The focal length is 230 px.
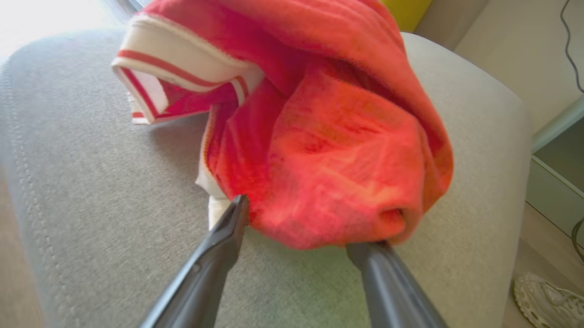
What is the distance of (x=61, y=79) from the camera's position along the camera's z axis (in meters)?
0.182

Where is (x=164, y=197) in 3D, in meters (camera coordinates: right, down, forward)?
(-0.075, 0.020, 0.134)

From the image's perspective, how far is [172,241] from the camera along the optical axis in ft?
0.391

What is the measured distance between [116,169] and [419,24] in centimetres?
123.4

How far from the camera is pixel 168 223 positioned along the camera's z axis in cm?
12.5

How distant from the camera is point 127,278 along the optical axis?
0.106 metres

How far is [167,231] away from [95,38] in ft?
0.782

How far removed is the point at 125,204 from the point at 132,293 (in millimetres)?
49

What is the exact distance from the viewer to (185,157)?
0.512 ft

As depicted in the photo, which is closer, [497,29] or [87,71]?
[87,71]

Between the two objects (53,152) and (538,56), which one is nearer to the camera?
(53,152)

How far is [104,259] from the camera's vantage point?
11.0cm

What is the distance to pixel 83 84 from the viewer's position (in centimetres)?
18.2

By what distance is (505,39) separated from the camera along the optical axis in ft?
3.034

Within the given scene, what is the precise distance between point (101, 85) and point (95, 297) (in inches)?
6.50

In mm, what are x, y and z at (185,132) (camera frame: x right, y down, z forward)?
(-80, -24, 170)

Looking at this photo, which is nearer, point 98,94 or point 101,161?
point 101,161

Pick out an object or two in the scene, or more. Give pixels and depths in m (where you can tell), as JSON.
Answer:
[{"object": "seat", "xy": [113, 204], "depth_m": 0.126}, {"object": "garment", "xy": [329, 150]}]
